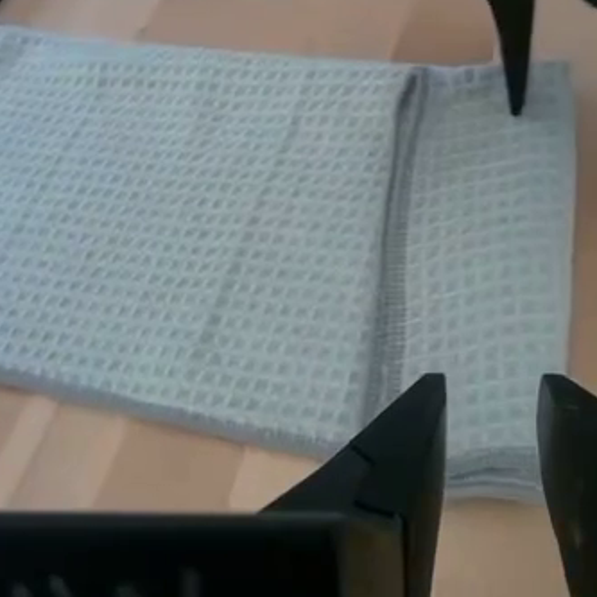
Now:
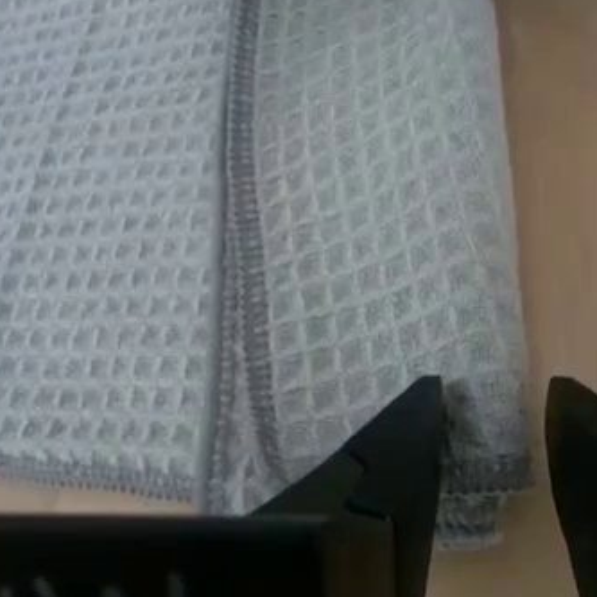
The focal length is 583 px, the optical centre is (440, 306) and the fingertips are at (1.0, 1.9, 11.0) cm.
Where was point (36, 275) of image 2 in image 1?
[241, 300]
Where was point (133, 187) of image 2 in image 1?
[317, 252]
